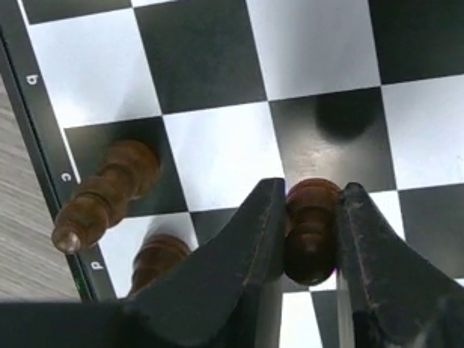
Prompt: Planning a pinch grasp: is the dark pawn at pixel (95, 210) narrower than the 3 centimetres finger gap? (yes/no)
Response: yes

Prompt: Tell me the distance from the camera to the dark pawn at pixel (95, 210). No need to be exact. Don't use digits.
Response: sixteen centimetres

